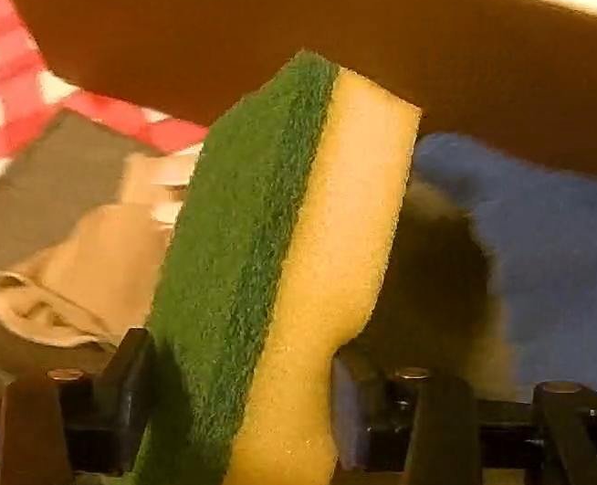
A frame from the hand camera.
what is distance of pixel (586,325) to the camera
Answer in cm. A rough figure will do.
Approx. 19 centimeters
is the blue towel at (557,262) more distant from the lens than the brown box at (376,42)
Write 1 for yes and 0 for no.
0
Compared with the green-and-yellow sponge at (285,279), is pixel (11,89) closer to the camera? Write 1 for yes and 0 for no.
0
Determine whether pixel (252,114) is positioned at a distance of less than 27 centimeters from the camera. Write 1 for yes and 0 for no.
1
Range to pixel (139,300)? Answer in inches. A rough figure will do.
Approx. 10 inches
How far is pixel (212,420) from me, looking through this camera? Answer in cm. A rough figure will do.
Approx. 11 centimeters
